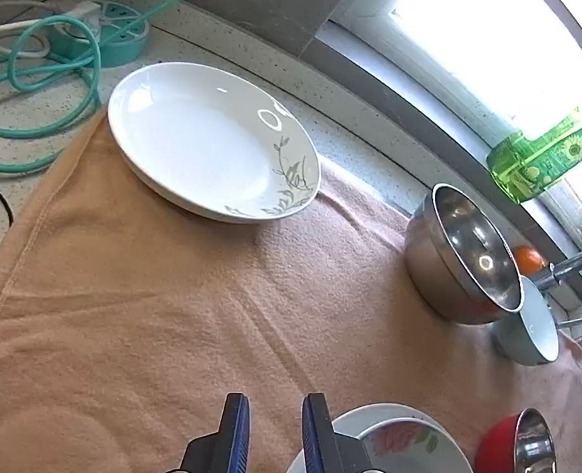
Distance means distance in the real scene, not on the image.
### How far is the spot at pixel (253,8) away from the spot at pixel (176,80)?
Looks like 19.7 cm.

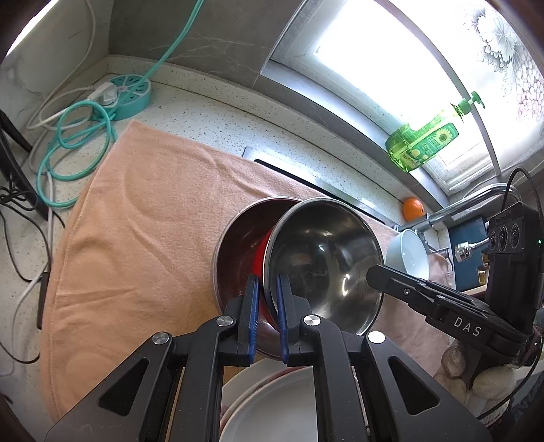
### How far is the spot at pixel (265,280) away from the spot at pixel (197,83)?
Looks like 39.6 cm.

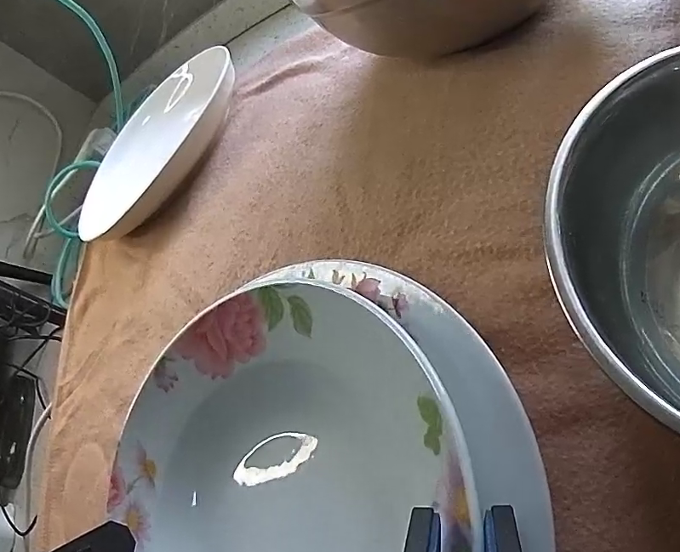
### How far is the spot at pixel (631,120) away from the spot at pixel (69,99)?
Looks like 74.2 cm.

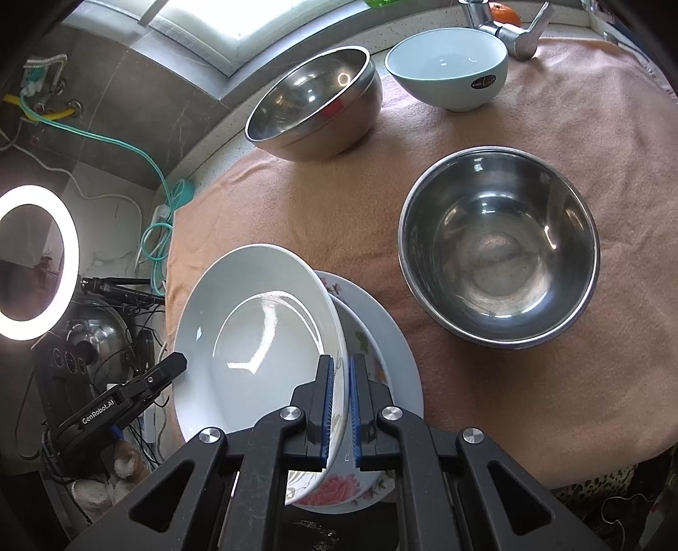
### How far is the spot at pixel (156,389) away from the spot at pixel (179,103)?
Looks like 50.9 cm.

